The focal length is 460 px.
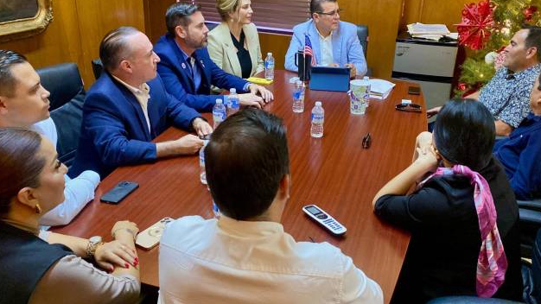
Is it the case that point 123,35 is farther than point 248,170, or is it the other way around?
point 123,35

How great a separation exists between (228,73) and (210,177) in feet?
7.28

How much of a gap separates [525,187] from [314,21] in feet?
6.42

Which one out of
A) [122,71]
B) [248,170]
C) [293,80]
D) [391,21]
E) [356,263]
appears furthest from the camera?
[391,21]

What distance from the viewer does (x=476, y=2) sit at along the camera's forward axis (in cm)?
412

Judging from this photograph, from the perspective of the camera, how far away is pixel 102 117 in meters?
1.89

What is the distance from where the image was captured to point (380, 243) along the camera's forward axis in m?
1.35

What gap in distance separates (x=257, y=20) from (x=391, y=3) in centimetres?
136

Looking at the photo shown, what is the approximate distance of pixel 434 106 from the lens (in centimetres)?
416

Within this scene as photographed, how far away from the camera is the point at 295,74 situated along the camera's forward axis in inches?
128

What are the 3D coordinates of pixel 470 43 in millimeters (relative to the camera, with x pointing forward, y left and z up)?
(3635, -1592, 863)

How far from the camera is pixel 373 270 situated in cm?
124

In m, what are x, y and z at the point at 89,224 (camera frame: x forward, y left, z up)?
(1.44, 0.56, -0.22)

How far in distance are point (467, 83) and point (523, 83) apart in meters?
1.24

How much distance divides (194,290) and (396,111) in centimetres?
190

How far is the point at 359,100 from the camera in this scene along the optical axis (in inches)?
95.6

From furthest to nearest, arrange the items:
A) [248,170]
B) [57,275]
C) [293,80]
[293,80] → [57,275] → [248,170]

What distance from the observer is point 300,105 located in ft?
8.11

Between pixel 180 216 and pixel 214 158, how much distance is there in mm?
670

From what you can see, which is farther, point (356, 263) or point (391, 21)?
point (391, 21)

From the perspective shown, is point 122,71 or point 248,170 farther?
point 122,71

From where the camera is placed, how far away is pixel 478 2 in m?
4.09

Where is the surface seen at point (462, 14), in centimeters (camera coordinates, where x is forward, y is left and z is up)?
(374, -158, 113)
